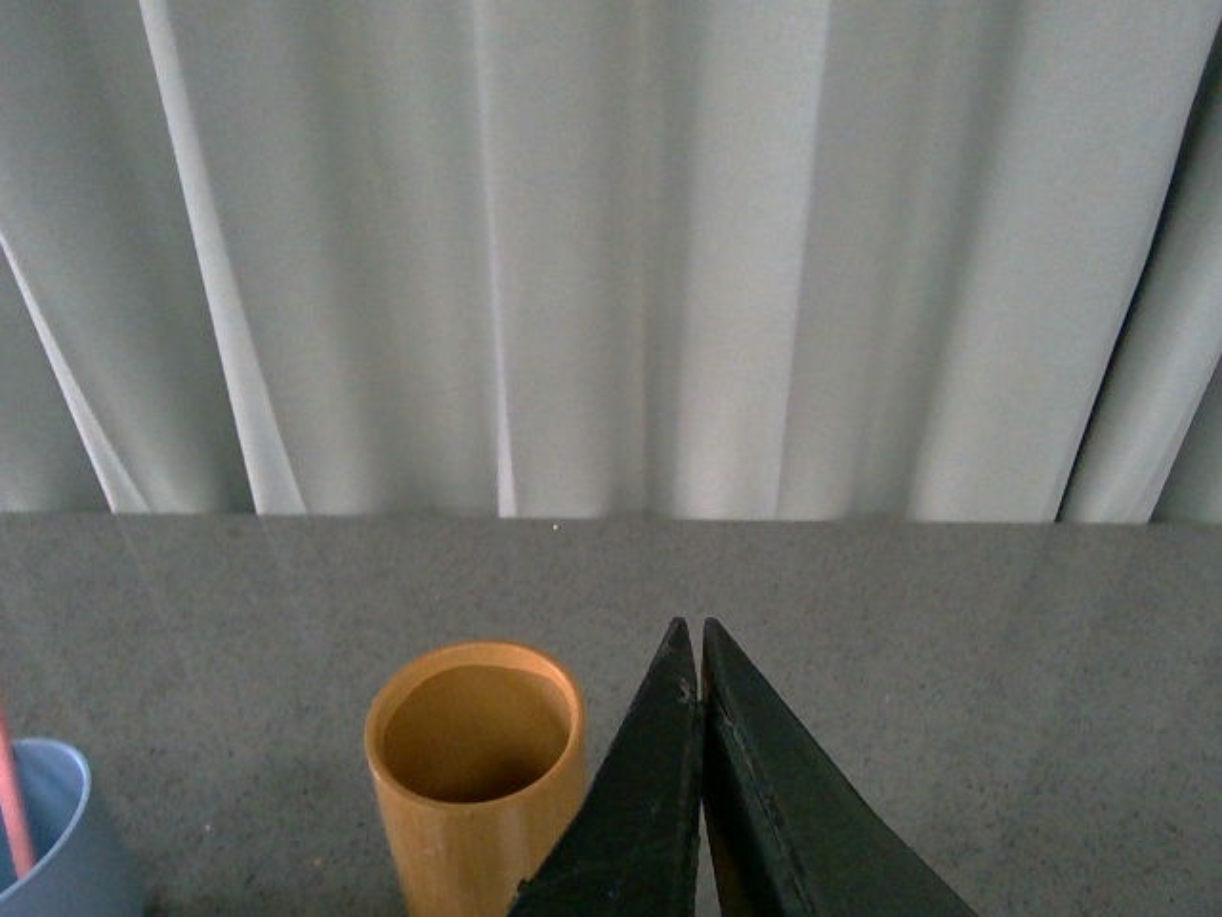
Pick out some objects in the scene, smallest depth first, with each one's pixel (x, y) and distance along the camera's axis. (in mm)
- blue cup: [83, 868], 272 mm
- orange cup: [476, 751], 324 mm
- white curtain: [705, 258], 504 mm

